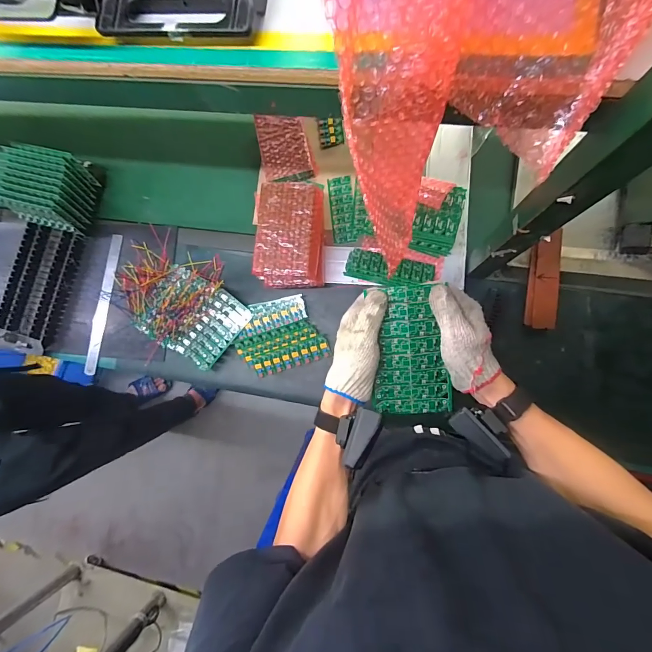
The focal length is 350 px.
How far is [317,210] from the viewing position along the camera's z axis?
0.637m

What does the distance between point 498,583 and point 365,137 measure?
1.171 feet

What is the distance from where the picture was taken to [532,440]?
1.345 feet

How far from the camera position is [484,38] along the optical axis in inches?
9.70

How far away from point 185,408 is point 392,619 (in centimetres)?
137.5

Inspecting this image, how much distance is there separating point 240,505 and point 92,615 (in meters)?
0.691

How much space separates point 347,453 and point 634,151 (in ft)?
1.228

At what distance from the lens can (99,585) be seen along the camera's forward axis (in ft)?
4.404

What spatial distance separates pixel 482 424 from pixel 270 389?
462 millimetres

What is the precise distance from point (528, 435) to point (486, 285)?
0.350 metres

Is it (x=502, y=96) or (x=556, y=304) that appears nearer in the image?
(x=502, y=96)

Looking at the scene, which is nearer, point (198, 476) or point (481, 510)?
point (481, 510)

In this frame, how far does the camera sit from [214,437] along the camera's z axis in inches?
58.05

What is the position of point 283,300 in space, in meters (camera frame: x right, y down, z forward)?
(-0.089, -0.052, 0.740)

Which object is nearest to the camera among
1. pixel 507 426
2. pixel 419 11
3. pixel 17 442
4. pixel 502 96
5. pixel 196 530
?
pixel 419 11

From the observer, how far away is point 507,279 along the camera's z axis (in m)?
0.682

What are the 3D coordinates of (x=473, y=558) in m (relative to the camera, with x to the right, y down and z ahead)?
(0.114, 0.181, 0.275)

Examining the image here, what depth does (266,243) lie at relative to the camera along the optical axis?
0.632 m

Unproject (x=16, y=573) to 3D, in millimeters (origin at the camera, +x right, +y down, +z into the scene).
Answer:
(-1327, 1061, 1522)

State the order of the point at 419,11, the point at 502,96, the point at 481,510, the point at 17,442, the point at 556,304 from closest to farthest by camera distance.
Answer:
the point at 419,11
the point at 502,96
the point at 481,510
the point at 556,304
the point at 17,442

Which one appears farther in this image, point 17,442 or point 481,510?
point 17,442

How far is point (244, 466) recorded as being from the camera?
1.459 metres

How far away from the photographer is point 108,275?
812 mm
